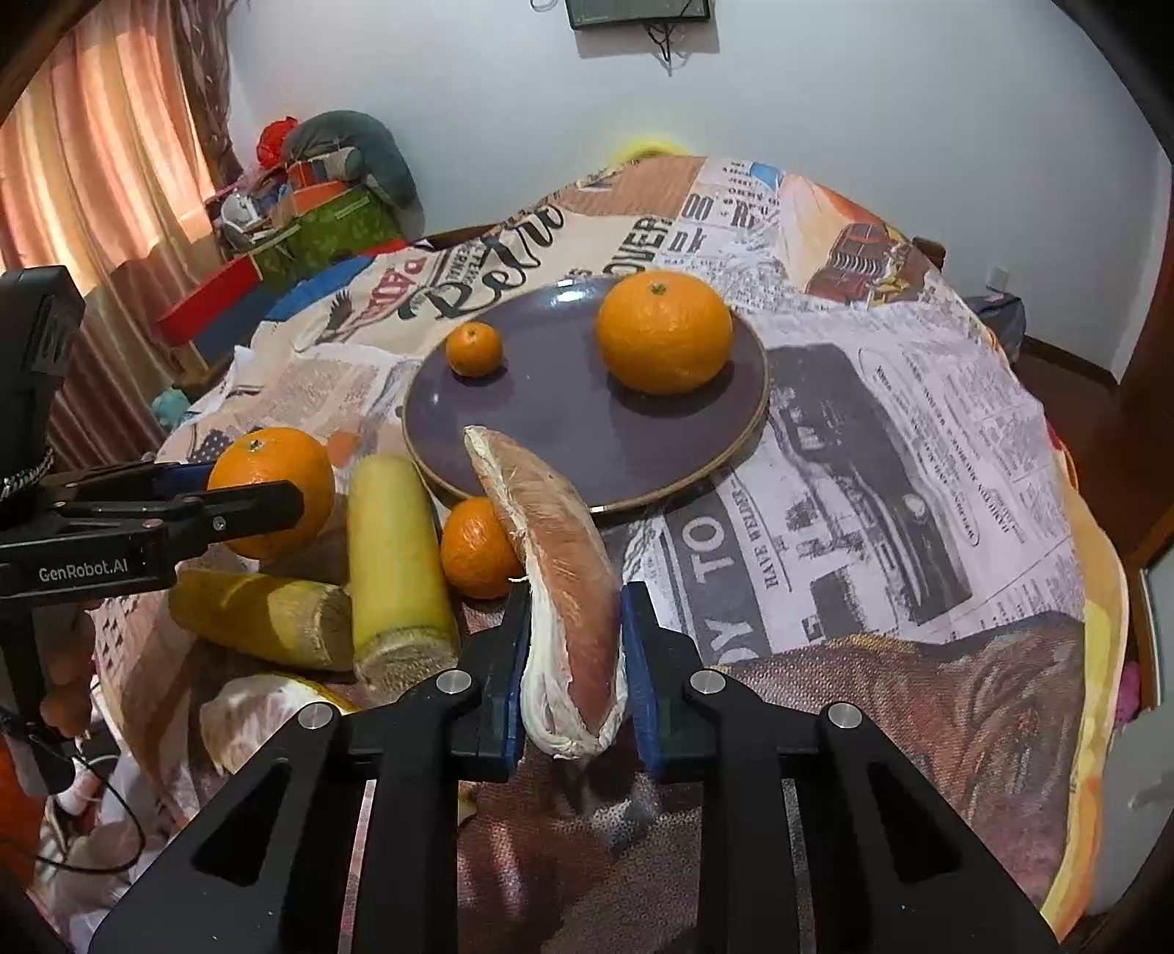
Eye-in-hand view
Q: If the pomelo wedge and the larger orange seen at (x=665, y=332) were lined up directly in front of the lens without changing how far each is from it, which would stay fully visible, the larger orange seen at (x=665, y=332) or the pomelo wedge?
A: the pomelo wedge
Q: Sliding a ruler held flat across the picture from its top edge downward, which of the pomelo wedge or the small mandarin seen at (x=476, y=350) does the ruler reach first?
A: the small mandarin
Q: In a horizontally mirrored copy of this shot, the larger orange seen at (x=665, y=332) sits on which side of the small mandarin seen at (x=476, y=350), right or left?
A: left
